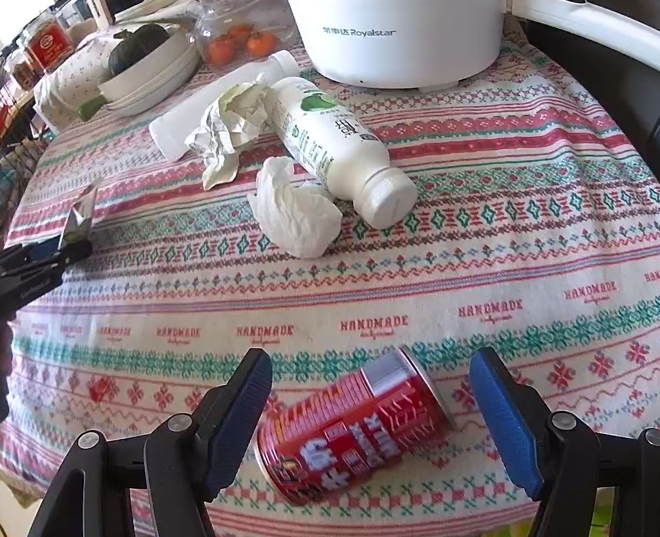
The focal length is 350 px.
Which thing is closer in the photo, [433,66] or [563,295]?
[563,295]

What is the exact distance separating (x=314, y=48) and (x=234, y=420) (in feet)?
1.05

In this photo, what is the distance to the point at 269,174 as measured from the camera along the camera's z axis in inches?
7.57

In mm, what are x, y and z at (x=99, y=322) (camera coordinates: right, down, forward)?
(-205, 47, 253)

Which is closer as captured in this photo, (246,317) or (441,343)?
(441,343)

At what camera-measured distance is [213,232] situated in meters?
0.27

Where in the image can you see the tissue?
(295, 212)

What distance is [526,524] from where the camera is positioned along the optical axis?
0.13m

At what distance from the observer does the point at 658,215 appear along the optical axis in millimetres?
171

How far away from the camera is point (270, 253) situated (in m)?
0.24

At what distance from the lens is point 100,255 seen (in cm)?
29.1

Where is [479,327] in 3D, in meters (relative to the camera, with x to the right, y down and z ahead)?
(0.085, 0.035, 0.183)

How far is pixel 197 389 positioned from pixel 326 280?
11.4cm

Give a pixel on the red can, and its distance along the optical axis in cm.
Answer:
[353, 433], 13.0 cm

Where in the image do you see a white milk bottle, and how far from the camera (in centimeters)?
(336, 150), 21.4 centimeters

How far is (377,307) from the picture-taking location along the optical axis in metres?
0.21

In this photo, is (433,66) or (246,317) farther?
(433,66)

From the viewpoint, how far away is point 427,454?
16.0 centimetres

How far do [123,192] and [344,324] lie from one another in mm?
292

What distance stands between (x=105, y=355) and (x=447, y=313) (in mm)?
265
